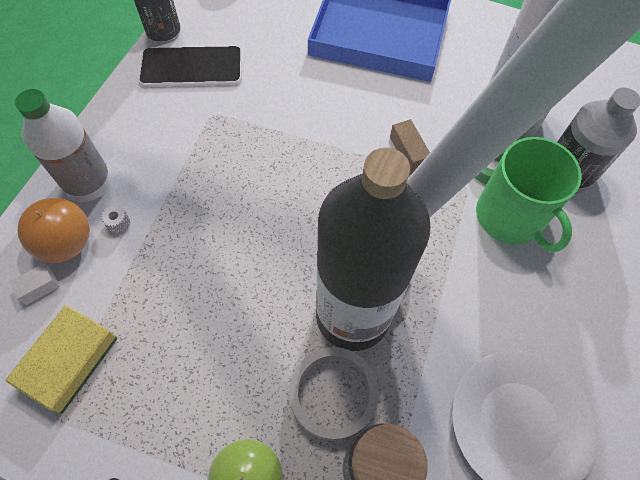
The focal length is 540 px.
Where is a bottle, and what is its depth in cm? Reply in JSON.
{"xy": [368, 250], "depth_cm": 38.6}
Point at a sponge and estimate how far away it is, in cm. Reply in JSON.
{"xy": [62, 359], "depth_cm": 56.9}
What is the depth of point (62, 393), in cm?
55.5
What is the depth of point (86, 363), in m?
0.57
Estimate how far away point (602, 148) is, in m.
0.61
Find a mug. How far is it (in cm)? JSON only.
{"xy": [535, 179], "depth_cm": 67.3}
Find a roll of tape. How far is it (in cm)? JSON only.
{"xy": [349, 360], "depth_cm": 58.4}
